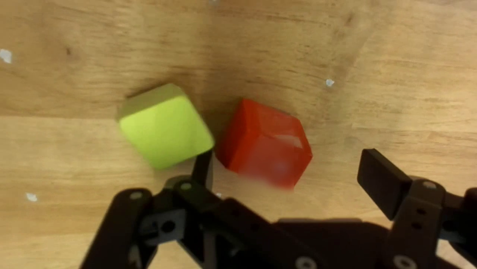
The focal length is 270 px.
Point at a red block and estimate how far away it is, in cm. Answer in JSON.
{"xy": [264, 144], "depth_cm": 13.3}
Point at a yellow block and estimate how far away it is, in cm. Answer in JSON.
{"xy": [167, 129], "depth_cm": 12.1}
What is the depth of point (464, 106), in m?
0.192
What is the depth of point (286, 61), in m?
0.151
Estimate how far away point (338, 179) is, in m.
0.197
